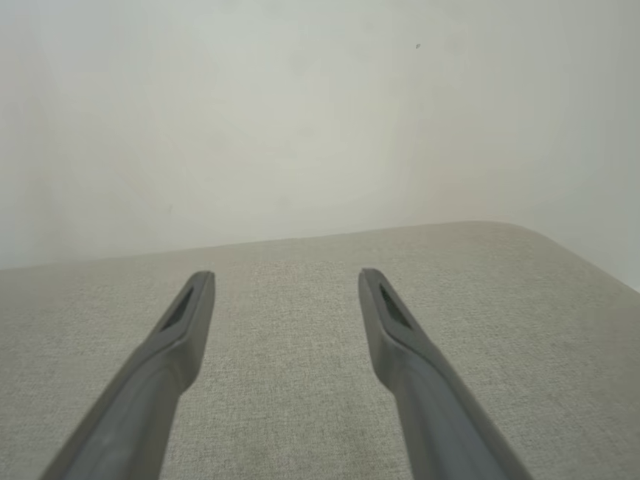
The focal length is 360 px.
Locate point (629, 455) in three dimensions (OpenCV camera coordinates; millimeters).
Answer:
(159, 110, 177)

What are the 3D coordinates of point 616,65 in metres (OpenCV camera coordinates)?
(0.428, -0.251, 0.548)

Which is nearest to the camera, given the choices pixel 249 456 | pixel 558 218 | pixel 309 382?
pixel 249 456

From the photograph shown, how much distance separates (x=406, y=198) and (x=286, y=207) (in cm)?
19.2

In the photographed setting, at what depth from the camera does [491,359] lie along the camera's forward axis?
0.777 ft

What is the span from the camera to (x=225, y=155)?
1.748ft

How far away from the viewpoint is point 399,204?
59.4 centimetres

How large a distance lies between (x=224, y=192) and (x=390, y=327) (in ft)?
1.647

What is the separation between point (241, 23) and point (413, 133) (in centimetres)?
27.8

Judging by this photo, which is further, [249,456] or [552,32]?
[552,32]

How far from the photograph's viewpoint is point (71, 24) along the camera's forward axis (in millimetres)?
450

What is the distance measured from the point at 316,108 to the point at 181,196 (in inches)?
9.37

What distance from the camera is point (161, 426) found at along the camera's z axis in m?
0.068

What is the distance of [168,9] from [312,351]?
463mm

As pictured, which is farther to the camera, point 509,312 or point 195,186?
point 195,186

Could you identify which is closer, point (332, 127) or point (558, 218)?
point (332, 127)

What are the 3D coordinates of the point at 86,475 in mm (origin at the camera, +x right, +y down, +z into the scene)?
(-36, 36, 50)

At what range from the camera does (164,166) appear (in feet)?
1.728

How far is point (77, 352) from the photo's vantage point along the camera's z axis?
0.246 m

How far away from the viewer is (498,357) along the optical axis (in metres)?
0.238

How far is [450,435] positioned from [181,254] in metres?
0.392

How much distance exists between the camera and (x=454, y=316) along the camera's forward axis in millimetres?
278

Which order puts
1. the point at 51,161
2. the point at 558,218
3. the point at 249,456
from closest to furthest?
the point at 249,456, the point at 51,161, the point at 558,218
